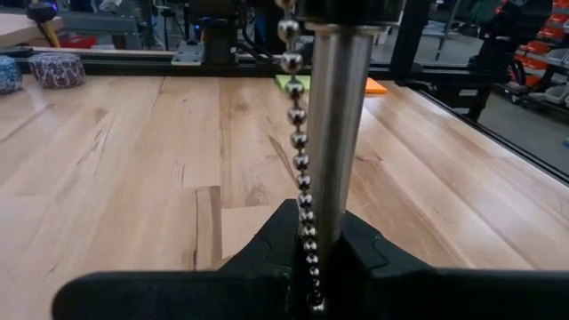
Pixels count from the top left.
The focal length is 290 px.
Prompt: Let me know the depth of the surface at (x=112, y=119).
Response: The depth is 32.0 centimetres.

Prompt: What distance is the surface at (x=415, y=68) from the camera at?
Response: It's roughly 51.2 centimetres from the lens.

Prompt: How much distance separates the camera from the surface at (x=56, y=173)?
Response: Looks like 23.3 centimetres.

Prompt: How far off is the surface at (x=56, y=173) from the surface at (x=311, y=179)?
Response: Roughly 25.6 centimetres.

